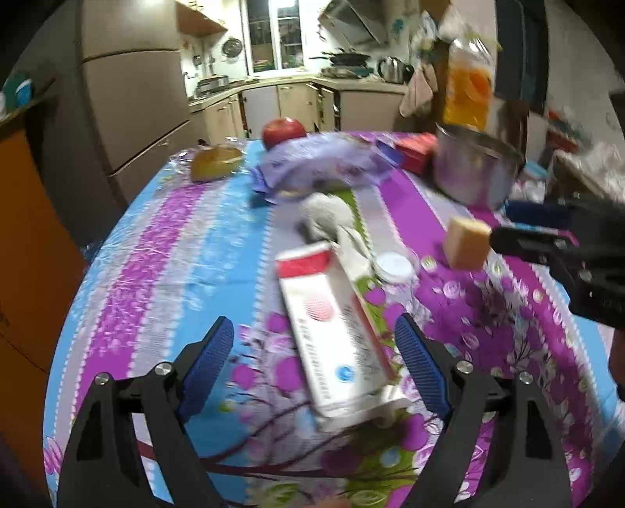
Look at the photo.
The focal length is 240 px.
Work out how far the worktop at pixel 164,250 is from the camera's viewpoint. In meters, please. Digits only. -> 0.236
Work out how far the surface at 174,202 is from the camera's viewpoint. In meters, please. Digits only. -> 0.311
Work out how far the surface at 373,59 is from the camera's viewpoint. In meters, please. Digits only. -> 1.427
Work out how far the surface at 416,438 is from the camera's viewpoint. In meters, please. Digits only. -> 0.106
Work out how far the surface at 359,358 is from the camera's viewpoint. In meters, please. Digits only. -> 0.144
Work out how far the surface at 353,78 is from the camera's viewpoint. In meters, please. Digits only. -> 1.423
